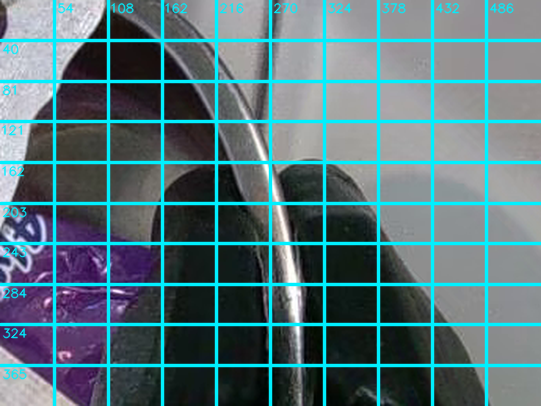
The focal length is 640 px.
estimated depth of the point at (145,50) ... 11.3 cm
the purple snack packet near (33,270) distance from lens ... 10.9 cm
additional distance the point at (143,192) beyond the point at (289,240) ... 6.2 cm
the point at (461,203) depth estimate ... 38.9 cm
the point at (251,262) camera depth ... 7.0 cm
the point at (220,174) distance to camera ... 9.0 cm
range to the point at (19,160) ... 11.4 cm
